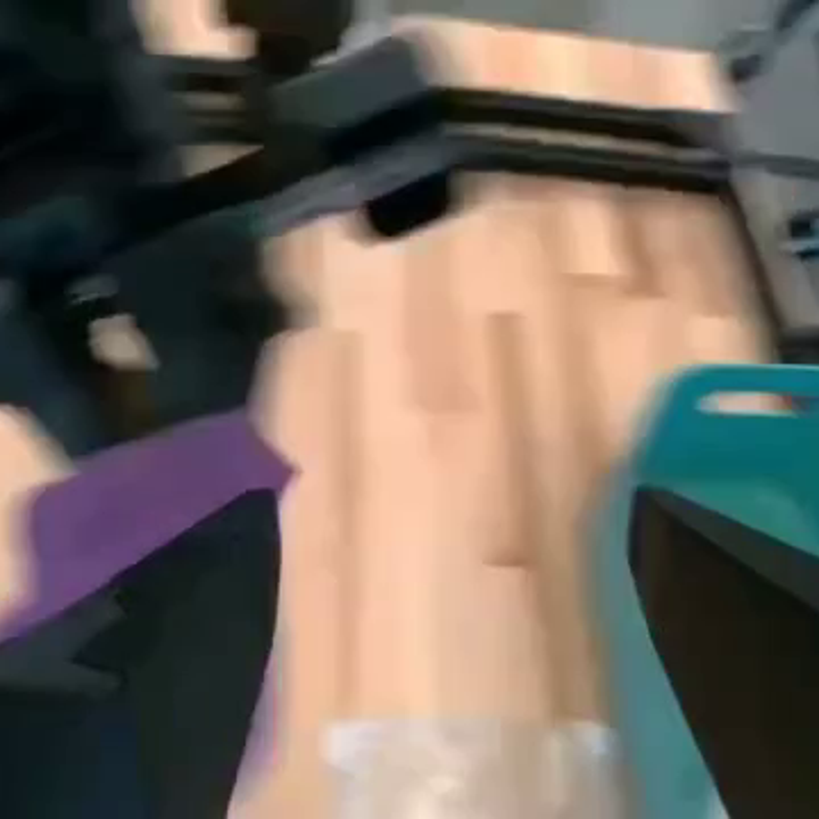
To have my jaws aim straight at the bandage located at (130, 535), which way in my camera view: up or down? Down, as the camera sees it.
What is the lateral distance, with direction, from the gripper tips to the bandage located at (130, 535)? 6.1 centimeters to the left to line up with the bandage located at (130, 535).
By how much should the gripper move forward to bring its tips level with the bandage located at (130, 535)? 3.0 centimeters.
